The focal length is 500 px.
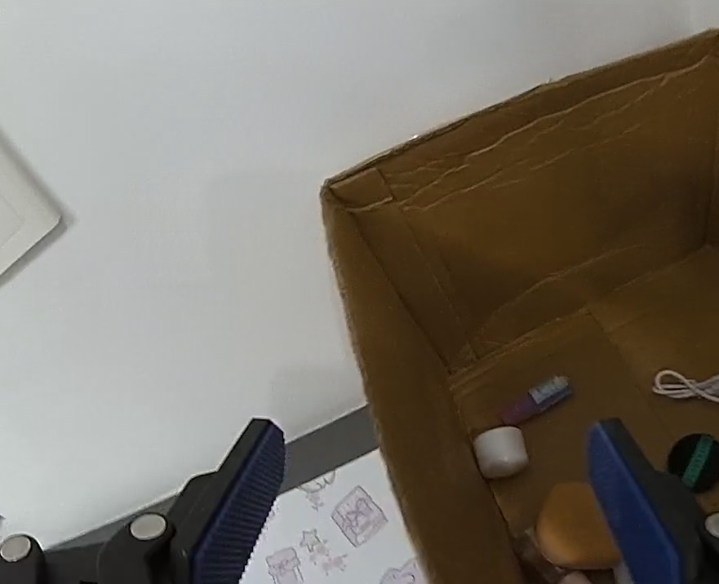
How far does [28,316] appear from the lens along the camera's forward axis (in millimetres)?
277

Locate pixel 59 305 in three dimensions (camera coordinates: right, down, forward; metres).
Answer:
(-0.194, 0.008, 0.280)

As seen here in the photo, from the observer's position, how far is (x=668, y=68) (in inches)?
9.42

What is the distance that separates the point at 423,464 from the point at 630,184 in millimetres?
245

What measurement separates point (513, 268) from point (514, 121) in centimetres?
11.7

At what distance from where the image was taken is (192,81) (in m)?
0.217

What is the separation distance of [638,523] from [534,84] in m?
0.253

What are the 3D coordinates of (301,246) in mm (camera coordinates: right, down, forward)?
(-35, -27, 303)

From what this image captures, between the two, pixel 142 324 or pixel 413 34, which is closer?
pixel 413 34

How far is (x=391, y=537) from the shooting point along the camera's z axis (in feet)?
1.149

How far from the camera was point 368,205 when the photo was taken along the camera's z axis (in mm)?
275

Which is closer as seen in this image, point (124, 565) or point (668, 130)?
point (124, 565)

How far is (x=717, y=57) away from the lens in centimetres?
23.0

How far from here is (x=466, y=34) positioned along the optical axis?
23.2cm

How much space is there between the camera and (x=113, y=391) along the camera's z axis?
343 mm

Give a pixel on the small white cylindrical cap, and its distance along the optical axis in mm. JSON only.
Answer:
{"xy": [500, 451], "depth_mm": 313}

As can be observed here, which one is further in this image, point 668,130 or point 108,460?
point 108,460

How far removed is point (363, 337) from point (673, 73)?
246 mm

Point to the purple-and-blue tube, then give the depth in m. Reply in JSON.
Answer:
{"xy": [539, 398], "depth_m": 0.336}
